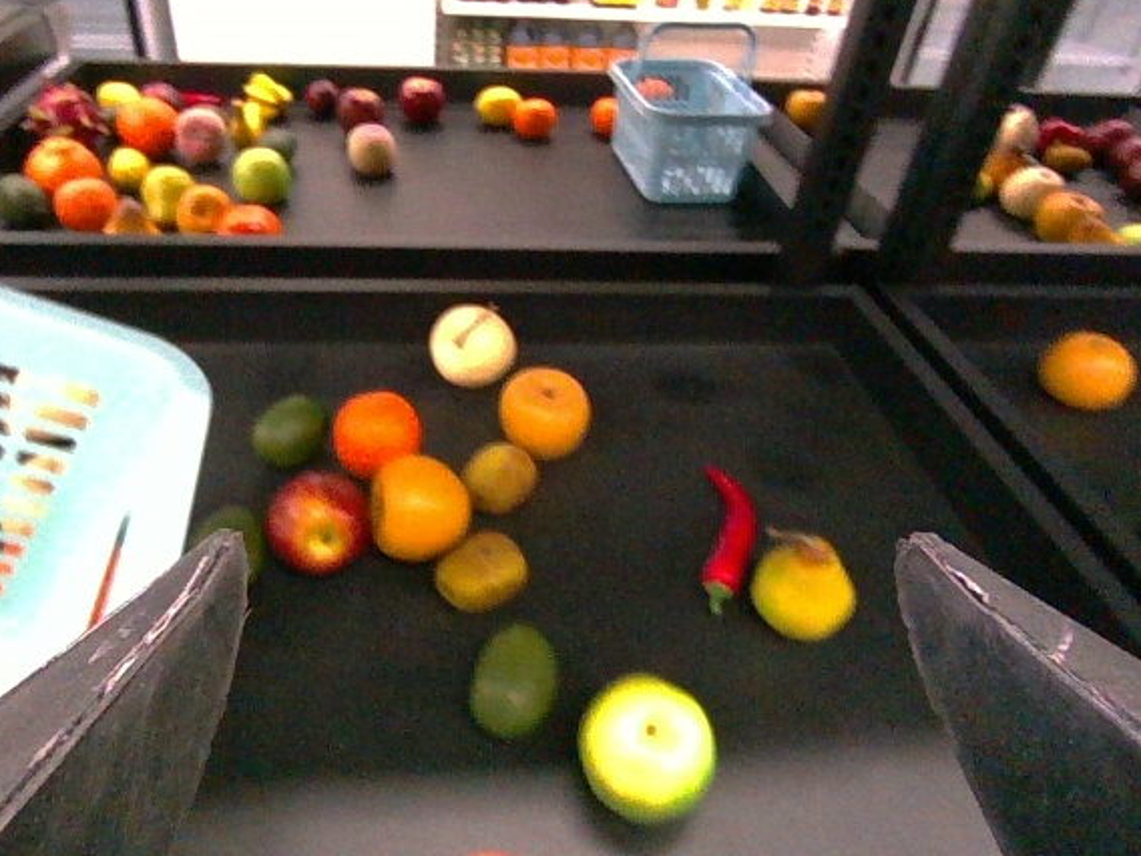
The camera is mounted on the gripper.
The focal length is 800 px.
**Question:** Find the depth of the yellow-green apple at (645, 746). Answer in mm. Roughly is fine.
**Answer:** Approx. 488 millimetres.

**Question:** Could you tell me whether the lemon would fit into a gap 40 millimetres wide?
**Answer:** No.

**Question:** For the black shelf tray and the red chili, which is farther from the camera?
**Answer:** The black shelf tray.

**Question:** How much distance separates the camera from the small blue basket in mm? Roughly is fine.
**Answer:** Approx. 1313 millimetres.

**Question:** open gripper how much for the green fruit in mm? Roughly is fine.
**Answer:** Approx. 60 millimetres.

